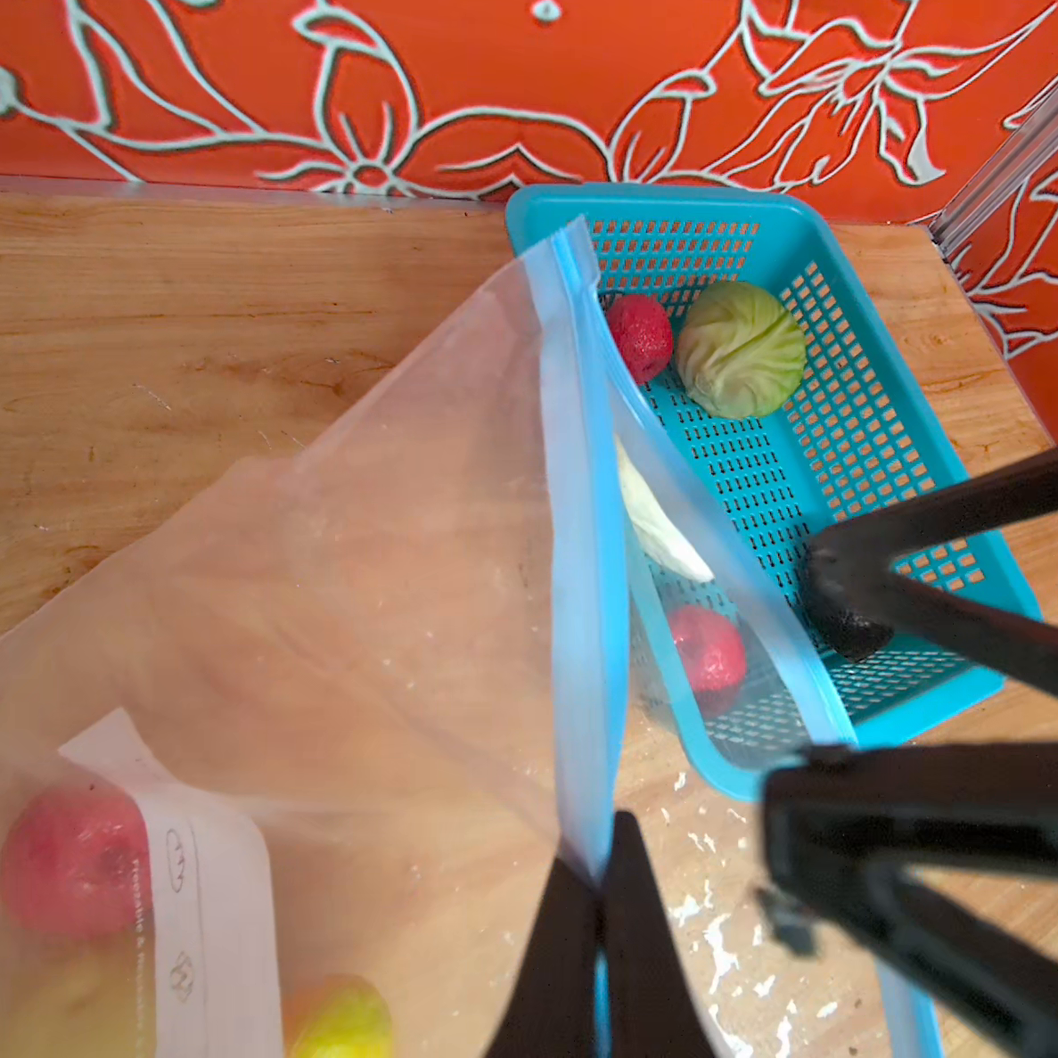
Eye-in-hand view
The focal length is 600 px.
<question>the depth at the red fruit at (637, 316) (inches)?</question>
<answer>Depth: 16.9 inches.</answer>
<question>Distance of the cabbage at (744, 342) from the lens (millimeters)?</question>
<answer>423 millimeters, roughly.</answer>
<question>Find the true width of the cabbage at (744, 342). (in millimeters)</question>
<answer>Looks like 94 millimeters.</answer>
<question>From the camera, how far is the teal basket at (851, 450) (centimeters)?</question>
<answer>The teal basket at (851, 450) sits about 45.8 centimeters away.</answer>
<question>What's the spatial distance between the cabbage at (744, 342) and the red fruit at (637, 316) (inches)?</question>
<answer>Roughly 3.0 inches in a straight line.</answer>
